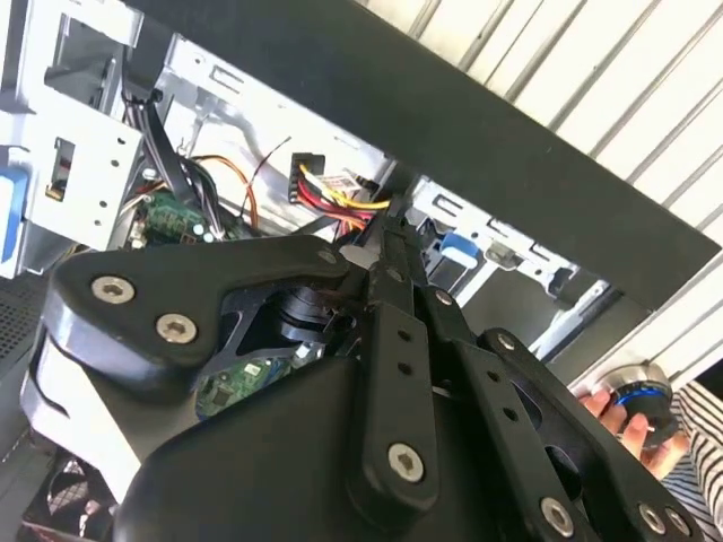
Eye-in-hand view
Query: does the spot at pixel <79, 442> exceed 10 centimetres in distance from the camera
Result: nope
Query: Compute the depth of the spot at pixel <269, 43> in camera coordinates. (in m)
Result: Its depth is about 0.142 metres.
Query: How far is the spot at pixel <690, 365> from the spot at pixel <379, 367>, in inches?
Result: 19.4 inches
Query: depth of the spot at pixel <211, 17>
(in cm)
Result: 13.9 centimetres.
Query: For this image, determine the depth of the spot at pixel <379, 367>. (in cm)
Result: I'd estimate 7.8 centimetres.
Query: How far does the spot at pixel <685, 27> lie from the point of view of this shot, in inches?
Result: About 11.4 inches.
